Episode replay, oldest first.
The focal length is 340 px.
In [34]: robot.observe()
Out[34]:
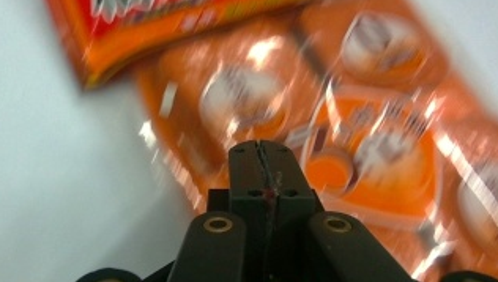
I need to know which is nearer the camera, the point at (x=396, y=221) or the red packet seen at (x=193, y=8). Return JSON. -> {"value": "point at (x=396, y=221)"}
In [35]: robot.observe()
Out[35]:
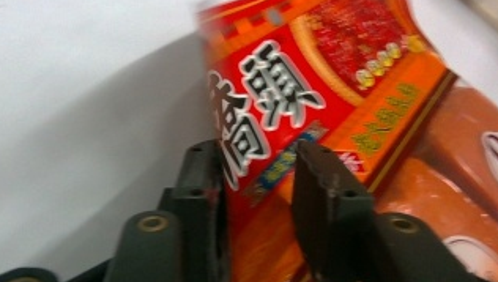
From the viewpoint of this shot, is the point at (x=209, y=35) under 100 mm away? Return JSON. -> {"value": false}
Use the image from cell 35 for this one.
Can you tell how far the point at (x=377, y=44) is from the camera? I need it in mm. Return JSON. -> {"value_mm": 164}
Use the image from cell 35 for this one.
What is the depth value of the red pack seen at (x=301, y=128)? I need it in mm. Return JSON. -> {"value_mm": 110}
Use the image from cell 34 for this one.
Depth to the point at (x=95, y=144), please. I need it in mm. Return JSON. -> {"value_mm": 143}
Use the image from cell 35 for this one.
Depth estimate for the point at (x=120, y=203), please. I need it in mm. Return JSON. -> {"value_mm": 96}
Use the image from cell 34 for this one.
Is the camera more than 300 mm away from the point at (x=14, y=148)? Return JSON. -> {"value": false}
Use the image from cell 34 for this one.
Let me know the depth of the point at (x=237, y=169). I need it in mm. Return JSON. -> {"value_mm": 90}
